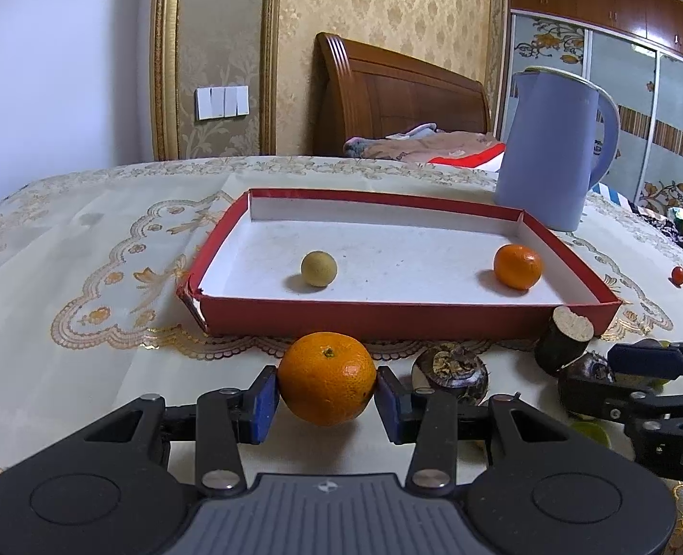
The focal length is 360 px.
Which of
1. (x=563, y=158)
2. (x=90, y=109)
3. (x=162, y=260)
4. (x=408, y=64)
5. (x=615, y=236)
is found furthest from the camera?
(x=408, y=64)

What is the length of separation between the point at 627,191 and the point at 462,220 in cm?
352.0

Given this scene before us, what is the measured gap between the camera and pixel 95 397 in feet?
0.510

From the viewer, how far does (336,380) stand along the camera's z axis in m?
0.130

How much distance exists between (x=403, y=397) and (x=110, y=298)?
9.21 inches

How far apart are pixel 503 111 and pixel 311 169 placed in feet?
11.332

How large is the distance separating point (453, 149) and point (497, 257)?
1246mm

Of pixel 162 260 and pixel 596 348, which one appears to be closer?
pixel 596 348

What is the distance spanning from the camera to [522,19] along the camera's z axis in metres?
2.572

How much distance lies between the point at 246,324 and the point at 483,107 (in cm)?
267.2

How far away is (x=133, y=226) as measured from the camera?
13.56 inches

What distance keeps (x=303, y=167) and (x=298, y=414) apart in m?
0.497

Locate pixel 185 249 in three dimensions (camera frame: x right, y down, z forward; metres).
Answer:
(-0.136, -0.025, 0.293)

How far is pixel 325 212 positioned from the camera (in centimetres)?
36.5

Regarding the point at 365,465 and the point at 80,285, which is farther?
the point at 80,285

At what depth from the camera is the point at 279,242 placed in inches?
12.85

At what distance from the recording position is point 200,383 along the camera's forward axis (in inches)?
6.99

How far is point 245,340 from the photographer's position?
0.211 m

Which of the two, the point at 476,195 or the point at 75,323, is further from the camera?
the point at 476,195

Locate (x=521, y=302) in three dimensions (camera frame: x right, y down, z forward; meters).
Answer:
(0.149, 0.020, 0.271)

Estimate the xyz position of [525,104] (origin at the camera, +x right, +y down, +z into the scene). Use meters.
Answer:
(0.265, -0.249, 0.423)

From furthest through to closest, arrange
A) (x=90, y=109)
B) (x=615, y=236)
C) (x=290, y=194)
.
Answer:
(x=90, y=109)
(x=615, y=236)
(x=290, y=194)

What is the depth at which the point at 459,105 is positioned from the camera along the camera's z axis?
1943mm
